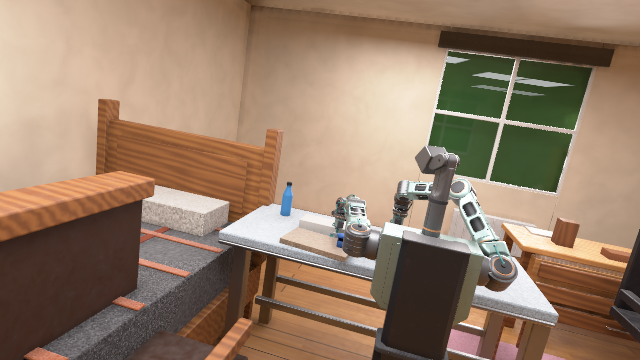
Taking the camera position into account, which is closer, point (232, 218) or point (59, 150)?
point (232, 218)

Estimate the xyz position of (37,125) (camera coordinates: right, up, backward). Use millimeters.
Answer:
(-2035, 393, -2627)

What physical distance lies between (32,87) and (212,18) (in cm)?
245.8

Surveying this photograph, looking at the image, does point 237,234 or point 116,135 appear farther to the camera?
point 116,135

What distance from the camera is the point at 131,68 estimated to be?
337.9 cm

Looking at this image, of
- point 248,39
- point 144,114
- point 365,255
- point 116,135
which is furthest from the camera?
point 248,39

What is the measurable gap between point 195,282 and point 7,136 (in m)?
1.783

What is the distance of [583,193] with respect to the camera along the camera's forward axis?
4.748 meters

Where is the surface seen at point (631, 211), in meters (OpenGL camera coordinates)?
(3.976, -0.402, -4.654)

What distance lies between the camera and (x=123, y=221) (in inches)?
56.46

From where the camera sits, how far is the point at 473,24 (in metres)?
4.557

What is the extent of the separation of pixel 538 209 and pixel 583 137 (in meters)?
1.060

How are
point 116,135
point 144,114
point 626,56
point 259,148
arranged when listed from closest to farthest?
point 259,148
point 116,135
point 144,114
point 626,56

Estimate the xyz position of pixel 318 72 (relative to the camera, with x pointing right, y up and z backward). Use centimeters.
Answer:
(-2.2, 156.3, -530.1)

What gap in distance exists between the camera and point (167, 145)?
8.572 feet

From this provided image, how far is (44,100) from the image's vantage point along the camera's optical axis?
2.640 meters

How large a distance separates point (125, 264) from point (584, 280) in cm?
320.4

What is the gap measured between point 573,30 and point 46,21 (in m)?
5.101

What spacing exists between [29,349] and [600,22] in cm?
509.4

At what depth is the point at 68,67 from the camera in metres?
2.770

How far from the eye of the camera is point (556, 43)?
452.0 cm

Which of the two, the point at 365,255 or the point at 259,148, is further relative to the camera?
the point at 259,148

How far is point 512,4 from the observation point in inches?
143.67
